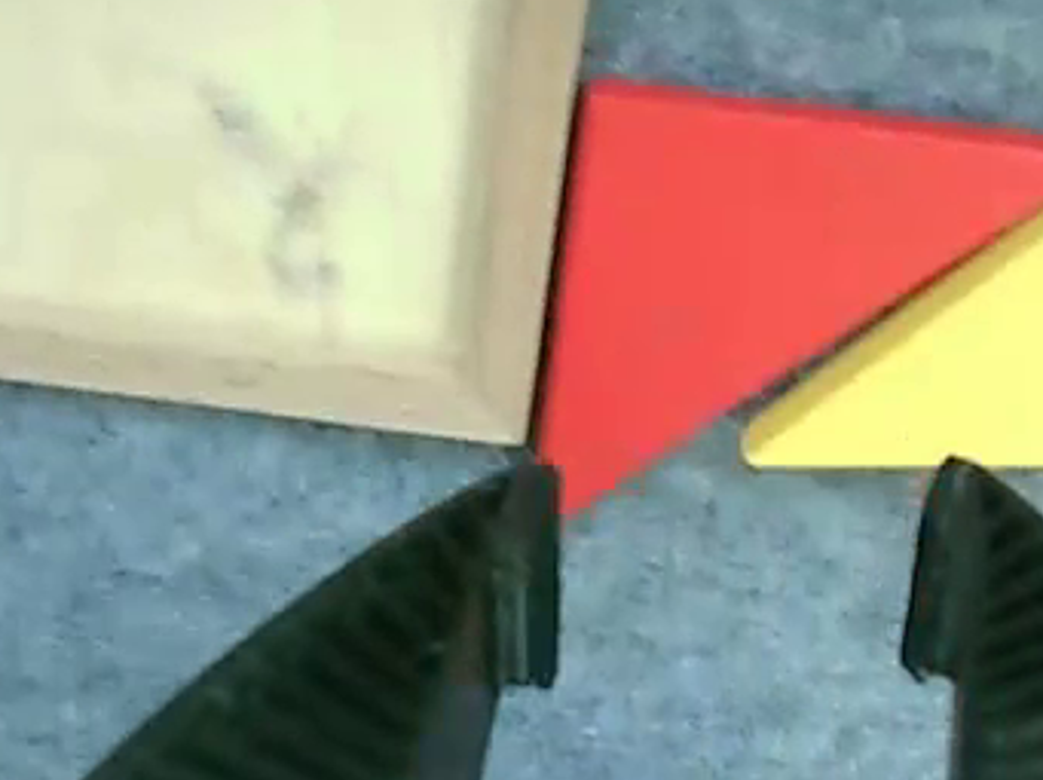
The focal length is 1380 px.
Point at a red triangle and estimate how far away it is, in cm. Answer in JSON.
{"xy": [741, 230], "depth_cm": 18.5}
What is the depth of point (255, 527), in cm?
21.4
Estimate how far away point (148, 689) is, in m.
0.227
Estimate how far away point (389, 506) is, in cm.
21.2
